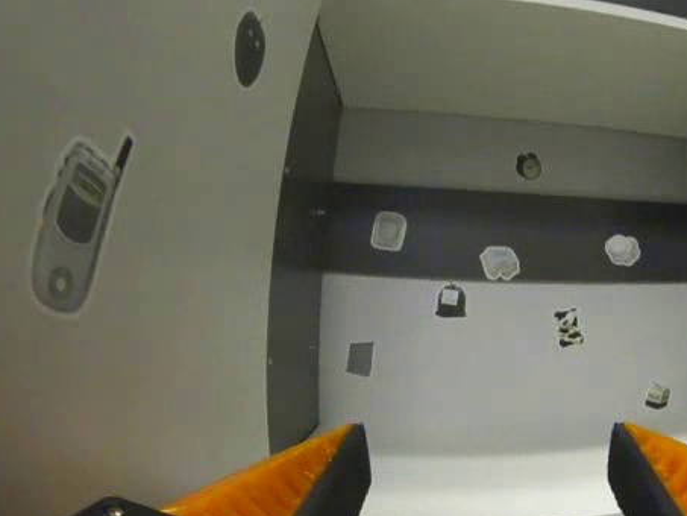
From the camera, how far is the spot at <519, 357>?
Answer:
Looks like 20.1 inches.
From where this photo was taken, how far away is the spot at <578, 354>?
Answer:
Estimated at 19.7 inches.
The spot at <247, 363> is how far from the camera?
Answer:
Somewhere near 9.8 inches.
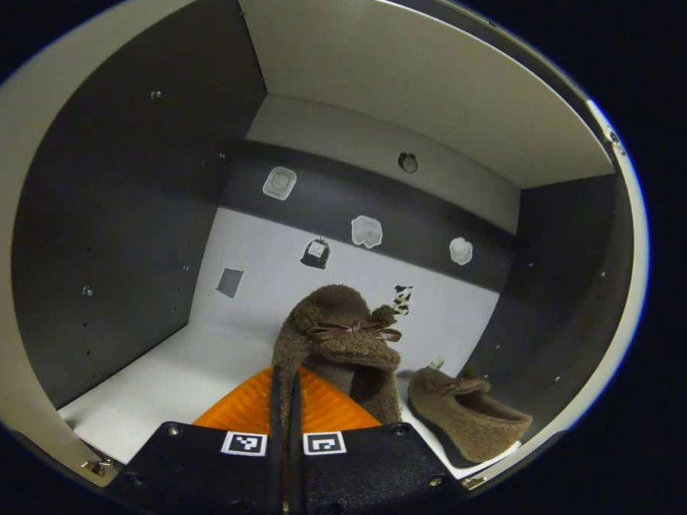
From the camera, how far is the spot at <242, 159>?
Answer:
Looks like 10.9 inches.
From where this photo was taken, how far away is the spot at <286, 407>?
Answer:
Estimated at 3.5 inches.
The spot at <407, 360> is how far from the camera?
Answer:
Somewhere near 13.8 inches.
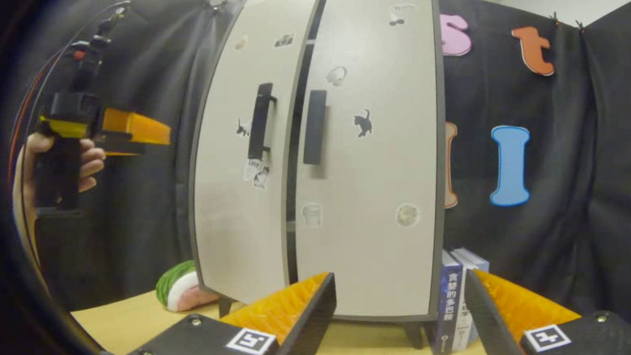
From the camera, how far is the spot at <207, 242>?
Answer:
Looks like 20.6 inches.
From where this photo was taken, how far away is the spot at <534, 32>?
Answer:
Estimated at 23.9 inches.
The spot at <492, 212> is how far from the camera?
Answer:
Somewhere near 27.8 inches.
